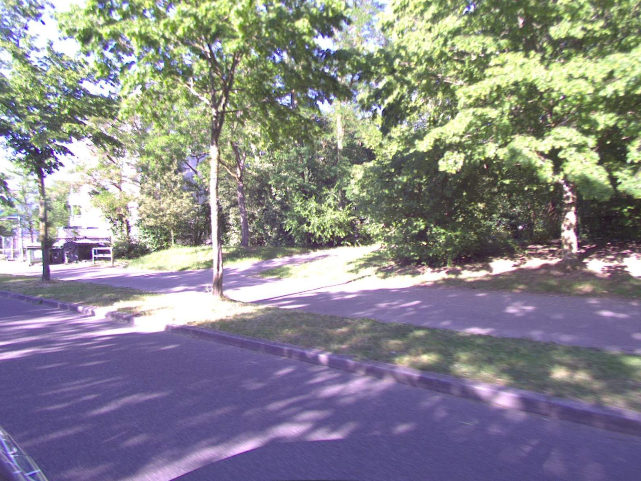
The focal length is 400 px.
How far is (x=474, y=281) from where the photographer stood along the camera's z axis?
10.8m

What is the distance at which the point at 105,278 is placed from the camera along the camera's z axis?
16.8 m

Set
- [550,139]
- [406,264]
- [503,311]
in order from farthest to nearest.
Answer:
1. [406,264]
2. [550,139]
3. [503,311]

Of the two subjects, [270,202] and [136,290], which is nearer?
[136,290]

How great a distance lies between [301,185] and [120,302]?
15852 mm

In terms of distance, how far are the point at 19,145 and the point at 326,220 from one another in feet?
42.6

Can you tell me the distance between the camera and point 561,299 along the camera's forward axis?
8.30 metres

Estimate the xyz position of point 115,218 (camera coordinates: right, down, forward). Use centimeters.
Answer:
(-1411, -147, 2747)

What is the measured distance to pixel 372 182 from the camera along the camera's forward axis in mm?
15321

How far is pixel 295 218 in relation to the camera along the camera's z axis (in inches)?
883

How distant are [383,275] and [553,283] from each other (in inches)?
194

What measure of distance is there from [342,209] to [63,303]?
16.5 metres

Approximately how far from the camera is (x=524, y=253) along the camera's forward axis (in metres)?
12.8

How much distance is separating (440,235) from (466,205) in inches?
56.6

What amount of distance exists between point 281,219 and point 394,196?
34.7ft

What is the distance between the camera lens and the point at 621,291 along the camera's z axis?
8.45 meters

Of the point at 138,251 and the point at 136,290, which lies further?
the point at 138,251

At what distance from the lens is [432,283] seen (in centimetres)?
1101

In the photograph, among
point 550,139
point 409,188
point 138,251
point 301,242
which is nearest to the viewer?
point 550,139

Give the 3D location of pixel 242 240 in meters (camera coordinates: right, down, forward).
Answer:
(-4.82, -0.01, 24.68)

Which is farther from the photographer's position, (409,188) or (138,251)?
(138,251)

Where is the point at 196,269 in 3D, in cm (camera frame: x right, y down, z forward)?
(-561, 128, 1801)

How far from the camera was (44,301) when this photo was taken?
35.0 ft
